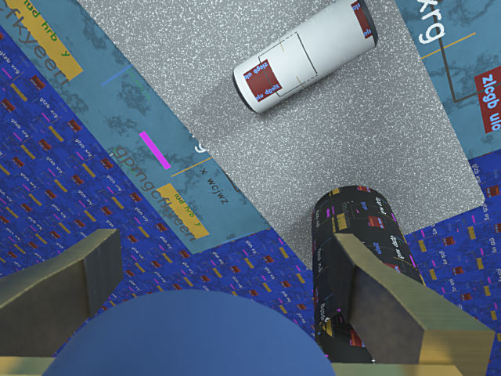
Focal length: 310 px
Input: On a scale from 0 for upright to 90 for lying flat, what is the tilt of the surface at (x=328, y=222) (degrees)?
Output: 1°
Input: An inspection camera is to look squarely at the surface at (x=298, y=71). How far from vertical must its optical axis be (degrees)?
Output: 11°
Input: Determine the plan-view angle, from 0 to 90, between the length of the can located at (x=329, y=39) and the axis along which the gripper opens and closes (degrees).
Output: 34°
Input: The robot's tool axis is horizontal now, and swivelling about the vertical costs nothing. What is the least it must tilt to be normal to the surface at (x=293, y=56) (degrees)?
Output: 70°
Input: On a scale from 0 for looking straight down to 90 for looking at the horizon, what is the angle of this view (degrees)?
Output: 34°
